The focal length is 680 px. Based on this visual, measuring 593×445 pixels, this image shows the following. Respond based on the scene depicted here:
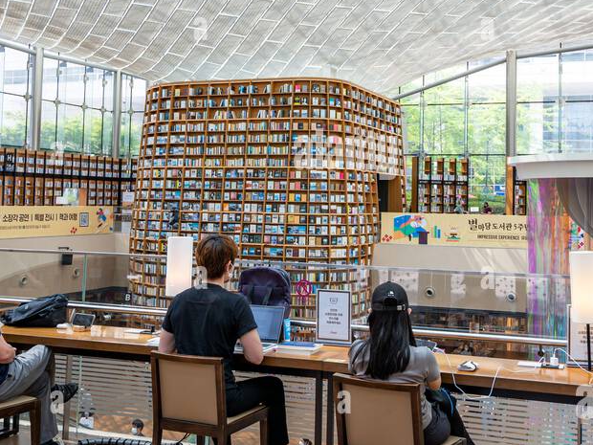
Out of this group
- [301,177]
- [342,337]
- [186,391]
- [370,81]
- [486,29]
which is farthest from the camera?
[370,81]

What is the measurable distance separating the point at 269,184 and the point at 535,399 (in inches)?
415

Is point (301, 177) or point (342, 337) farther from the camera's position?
point (301, 177)

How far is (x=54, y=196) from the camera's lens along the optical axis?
57.9 feet

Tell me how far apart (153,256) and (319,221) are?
822 centimetres

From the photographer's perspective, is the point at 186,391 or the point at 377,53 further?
the point at 377,53

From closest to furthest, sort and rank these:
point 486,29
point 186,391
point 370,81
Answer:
point 186,391 < point 486,29 < point 370,81

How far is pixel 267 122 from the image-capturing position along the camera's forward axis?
43.4 feet

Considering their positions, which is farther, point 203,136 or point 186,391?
point 203,136

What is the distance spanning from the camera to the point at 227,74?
19.4 metres

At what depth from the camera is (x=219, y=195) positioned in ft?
44.0

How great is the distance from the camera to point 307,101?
515 inches

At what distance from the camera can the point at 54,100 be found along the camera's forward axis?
18.6 m

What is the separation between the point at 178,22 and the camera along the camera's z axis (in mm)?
15170

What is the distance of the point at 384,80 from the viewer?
1979 cm

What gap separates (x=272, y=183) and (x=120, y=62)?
7685 millimetres

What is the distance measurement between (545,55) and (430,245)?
28.1ft

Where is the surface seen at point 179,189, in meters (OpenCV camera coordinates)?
(-2.31, -0.68, 13.70)

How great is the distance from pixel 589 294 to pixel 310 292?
1.81 m

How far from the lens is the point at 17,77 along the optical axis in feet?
58.1

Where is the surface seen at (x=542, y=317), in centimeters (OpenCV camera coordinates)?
(165, 63, 445)

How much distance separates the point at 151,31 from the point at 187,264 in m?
12.8

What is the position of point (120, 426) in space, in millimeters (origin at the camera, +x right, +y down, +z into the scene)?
(-1004, 1173, 4050)
